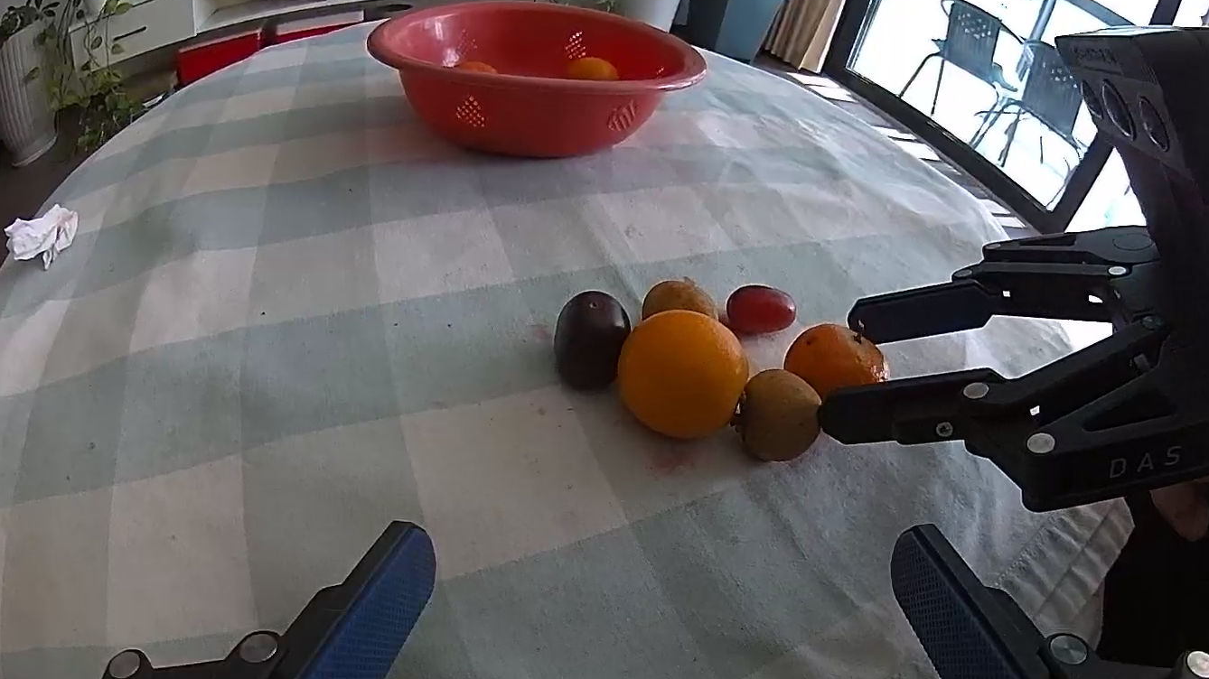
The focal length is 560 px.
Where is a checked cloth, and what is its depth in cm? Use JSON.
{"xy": [318, 334], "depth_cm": 17.0}
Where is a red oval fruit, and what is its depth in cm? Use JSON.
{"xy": [761, 310], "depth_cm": 21.3}
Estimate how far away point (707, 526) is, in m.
0.157
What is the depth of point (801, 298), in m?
0.246
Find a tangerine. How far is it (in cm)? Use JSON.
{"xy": [835, 359], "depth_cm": 17.9}
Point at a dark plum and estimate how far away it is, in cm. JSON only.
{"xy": [591, 339], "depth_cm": 17.1}
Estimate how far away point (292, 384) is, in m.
0.153
